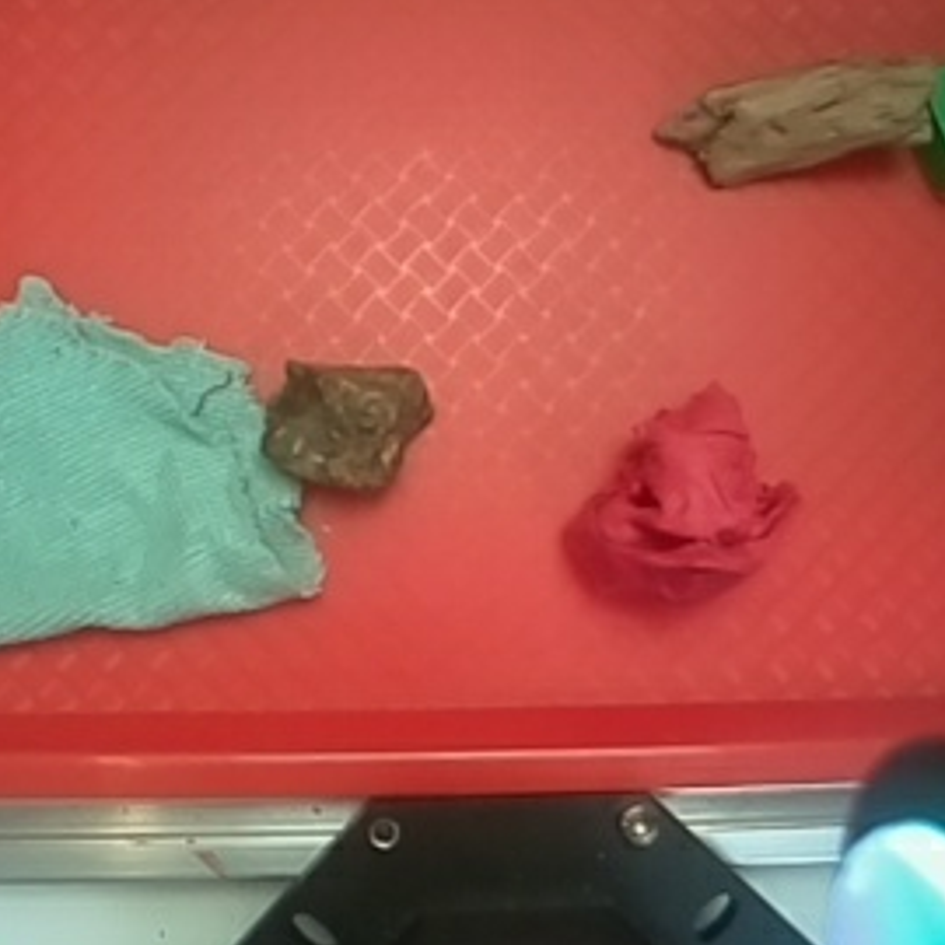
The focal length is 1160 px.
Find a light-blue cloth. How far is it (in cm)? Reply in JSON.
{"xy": [54, 484], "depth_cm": 27.5}
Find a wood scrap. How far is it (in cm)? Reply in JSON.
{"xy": [799, 120], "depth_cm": 27.6}
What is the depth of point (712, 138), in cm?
28.3
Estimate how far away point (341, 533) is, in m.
0.281
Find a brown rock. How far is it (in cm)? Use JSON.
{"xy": [348, 421], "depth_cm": 26.1}
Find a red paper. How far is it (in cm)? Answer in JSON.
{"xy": [684, 505], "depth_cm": 23.9}
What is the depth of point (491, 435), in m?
0.284
